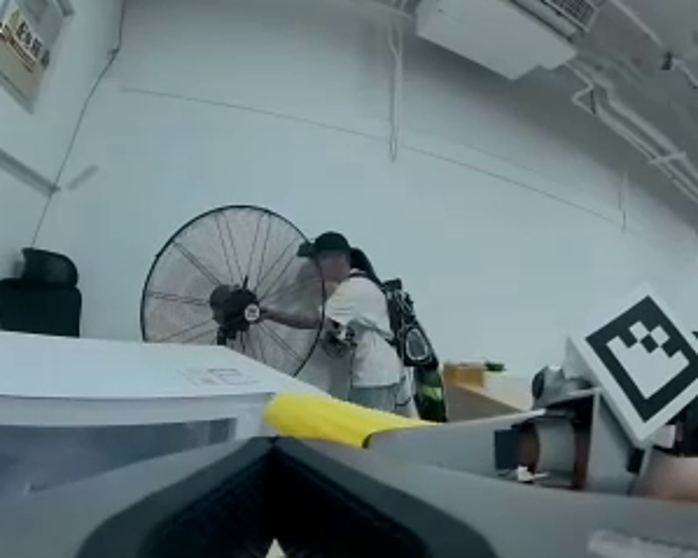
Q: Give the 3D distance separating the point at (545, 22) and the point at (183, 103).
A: 2.23 m
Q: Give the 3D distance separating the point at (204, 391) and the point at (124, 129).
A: 1.79 m
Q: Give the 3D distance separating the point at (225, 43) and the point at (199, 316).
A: 1.63 m
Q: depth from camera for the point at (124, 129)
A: 1.52 m
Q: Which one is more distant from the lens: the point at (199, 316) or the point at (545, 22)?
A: the point at (545, 22)
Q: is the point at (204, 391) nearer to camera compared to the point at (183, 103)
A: yes
